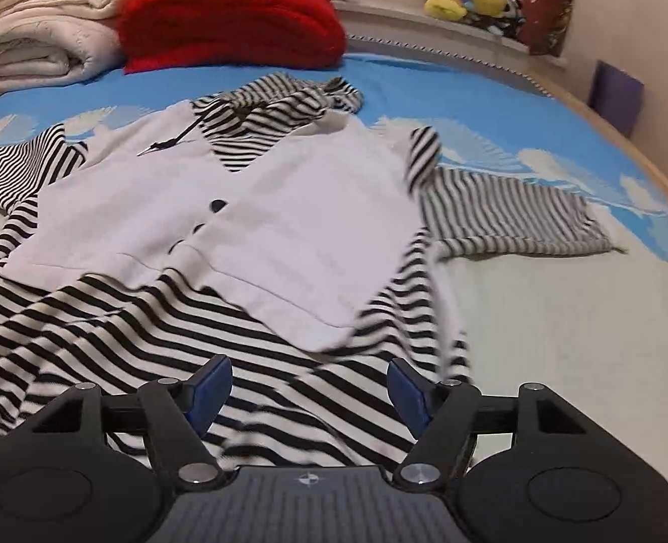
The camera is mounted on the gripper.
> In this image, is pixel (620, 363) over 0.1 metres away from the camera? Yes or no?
yes
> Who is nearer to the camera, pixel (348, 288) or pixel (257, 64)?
pixel (348, 288)
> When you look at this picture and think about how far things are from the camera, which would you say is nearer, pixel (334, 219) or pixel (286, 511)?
pixel (286, 511)
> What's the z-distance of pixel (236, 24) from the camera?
0.742 metres
